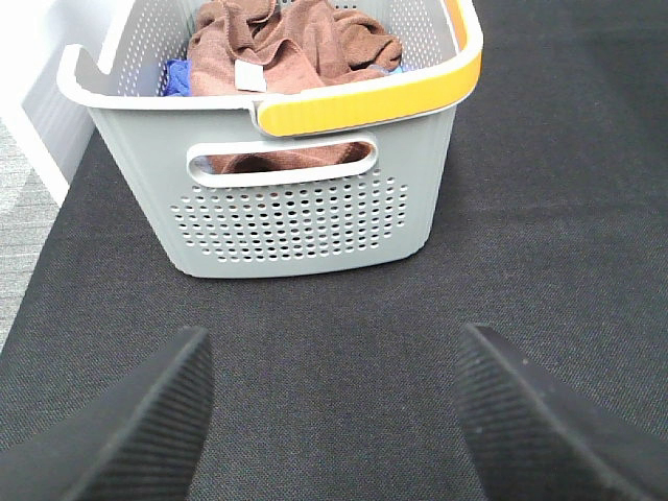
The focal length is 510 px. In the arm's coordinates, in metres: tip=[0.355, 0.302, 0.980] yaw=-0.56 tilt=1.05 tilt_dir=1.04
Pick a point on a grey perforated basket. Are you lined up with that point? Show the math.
Grey perforated basket: pixel (304, 220)
Spot straight below the gripper: below the picture
Gap right in the picture ≈ -0.025 m
Gap up in the picture ≈ 0.193 m
Picture right, in the arm's axes = (cos(yaw), sin(yaw)) = (cos(-0.56), sin(-0.56)) = (0.847, -0.531)
Picture up, in the arm's axes = (-sin(yaw), cos(yaw)) = (0.531, 0.847)
Move = gap right × picture right + gap up × picture up = -0.025 × (0.847, -0.531) + 0.193 × (0.531, 0.847) = (0.081, 0.177) m
Target = tip + move = (0.355, 0.302) + (0.081, 0.177) = (0.436, 0.479) m
Distance to move = √(0.081² + 0.177²) = 0.195 m
Lined up (within 0.02 m)? 0.195 ≥ 0.02, so no
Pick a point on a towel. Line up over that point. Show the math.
Towel: pixel (222, 53)
Spot straight below the gripper: below the picture
Gap right in the picture ≈ -0.106 m
Gap up in the picture ≈ 0.378 m
Picture right, in the arm's axes = (cos(yaw), sin(yaw)) = (cos(-0.56), sin(-0.56)) = (0.847, -0.531)
Picture up, in the arm's axes = (-sin(yaw), cos(yaw)) = (0.531, 0.847)
Move = gap right × picture right + gap up × picture up = -0.106 × (0.847, -0.531) + 0.378 × (0.531, 0.847) = (0.111, 0.376) m
Target = tip + move = (0.355, 0.302) + (0.111, 0.376) = (0.466, 0.678) m
Distance to move = √(0.111² + 0.376²) = 0.392 m
Already lined up (within 0.02 m)? 0.392 ≥ 0.02, so no
